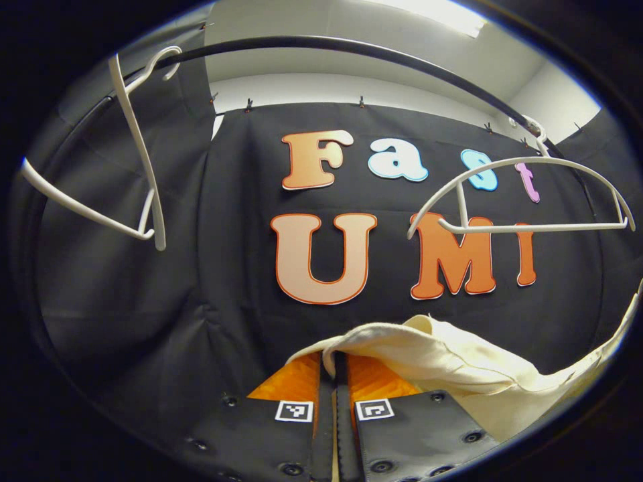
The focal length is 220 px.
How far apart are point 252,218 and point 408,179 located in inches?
21.95

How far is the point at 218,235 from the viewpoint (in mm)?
666

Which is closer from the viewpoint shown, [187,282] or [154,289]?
[154,289]

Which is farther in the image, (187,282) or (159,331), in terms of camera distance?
(187,282)

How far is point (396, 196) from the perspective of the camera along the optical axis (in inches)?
25.66

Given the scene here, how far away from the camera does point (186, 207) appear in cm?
60.8

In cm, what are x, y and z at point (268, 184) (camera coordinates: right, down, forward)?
(-18.1, -22.1, 69.8)

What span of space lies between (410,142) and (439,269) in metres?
0.550

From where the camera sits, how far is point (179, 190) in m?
0.564

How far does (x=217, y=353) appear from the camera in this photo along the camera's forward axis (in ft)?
1.839

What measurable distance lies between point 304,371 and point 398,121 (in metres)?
0.985

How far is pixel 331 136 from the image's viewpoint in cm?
74.1

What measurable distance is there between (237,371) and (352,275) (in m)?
0.545

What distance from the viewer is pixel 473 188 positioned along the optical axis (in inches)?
24.24

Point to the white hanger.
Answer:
[522,201]

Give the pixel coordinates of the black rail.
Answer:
(335, 48)

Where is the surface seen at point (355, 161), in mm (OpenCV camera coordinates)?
(118, -322, 703)

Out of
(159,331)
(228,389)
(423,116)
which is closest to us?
(159,331)

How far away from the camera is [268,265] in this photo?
64.8 centimetres
